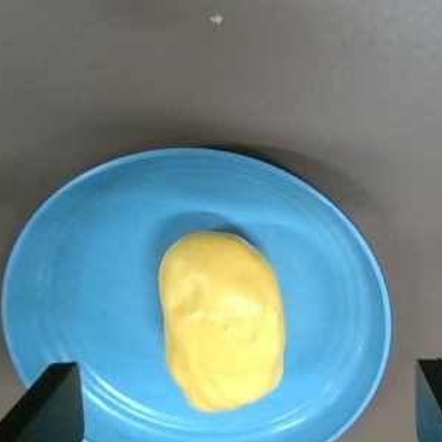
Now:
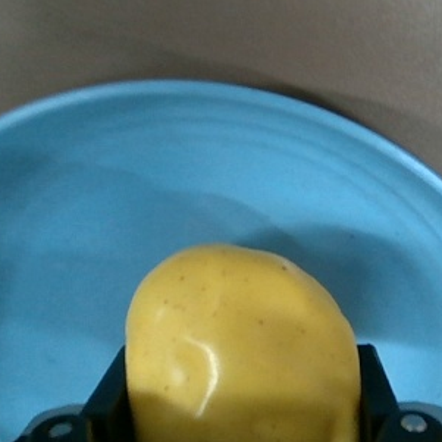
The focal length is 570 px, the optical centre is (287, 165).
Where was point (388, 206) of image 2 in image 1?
[299, 210]
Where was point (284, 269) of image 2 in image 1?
[240, 241]
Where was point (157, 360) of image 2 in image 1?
[179, 286]
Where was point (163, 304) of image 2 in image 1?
[181, 259]
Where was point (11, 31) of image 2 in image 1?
[88, 117]
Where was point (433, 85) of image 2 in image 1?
[322, 144]
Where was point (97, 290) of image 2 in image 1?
[135, 264]
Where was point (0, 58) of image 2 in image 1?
[81, 132]
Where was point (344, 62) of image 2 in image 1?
[273, 132]
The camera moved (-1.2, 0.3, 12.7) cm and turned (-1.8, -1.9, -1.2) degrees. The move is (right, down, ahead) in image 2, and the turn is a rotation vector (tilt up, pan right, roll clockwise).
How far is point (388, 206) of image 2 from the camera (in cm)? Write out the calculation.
Same point in image 1: (299, 210)
Lens distortion: small
Without the rotation = (299, 210) rotated by (1.8, 1.9, 1.2) degrees = (317, 193)
Disparity in x = 317 - 388 = -71 px
Pixels from centre = 317 - 287 = 30 px
Depth = (focal length * move right - pixels from centre * move ahead) / disparity = (570 * (-1.2) - 30 * 12.7) / (-71) = (-684 - 381) / (-71) = -1065 / (-71) = 15.0 cm
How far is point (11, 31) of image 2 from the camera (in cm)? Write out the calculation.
Same point in image 1: (88, 117)
Lens distortion: small
Without the rotation = (88, 117) rotated by (1.8, 1.9, 1.2) degrees = (110, 96)
Disparity in x = 110 - 11 = 99 px
Pixels from centre = 110 - 287 = -177 px
Depth = (focal length * move right - pixels from centre * move ahead) / disparity = (570 * (-1.2) - (-177) * 12.7) / 99 = (-684 - (-2247.9)) / 99 = 1563.9 / 99 = 15.8 cm
